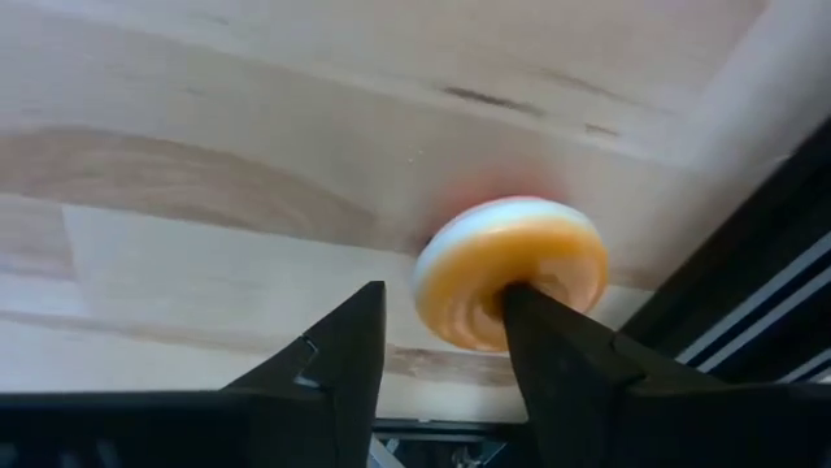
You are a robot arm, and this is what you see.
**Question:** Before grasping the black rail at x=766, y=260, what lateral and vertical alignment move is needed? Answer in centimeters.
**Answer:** 10 to the right, 0 up

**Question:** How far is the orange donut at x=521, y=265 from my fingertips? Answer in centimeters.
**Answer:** 2

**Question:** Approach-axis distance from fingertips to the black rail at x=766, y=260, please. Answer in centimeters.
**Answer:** 2

